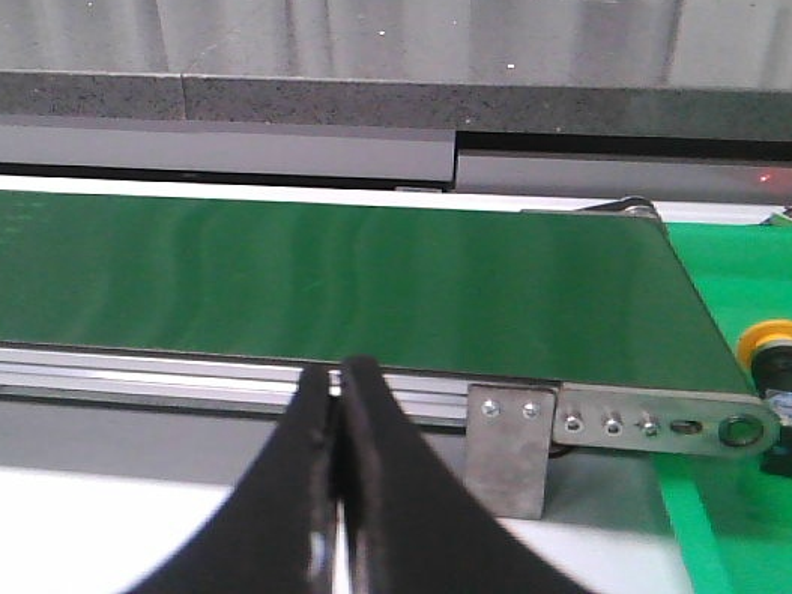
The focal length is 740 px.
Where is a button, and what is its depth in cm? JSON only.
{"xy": [776, 354], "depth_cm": 36.9}
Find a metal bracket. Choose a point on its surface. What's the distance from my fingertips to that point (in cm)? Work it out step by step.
Where the fingertips would meet: pixel (350, 418), depth: about 11.7 cm
Metal bracket: pixel (510, 447), depth: about 30.5 cm
Forward = object depth - fingertip depth = 30.5 - 11.7 = 18.8 cm
Right of the fingertips: about 7.0 cm
Down from the fingertips: about 6.3 cm
Distance = sqrt(forward^2 + right^2 + down^2) = sqrt(18.8^2 + 7.0^2 + 6.3^2) = 21.0 cm
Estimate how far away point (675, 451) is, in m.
0.292
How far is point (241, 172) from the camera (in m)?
0.636
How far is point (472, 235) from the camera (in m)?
0.401
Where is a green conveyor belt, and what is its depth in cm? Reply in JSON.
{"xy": [308, 269], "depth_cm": 37.1}
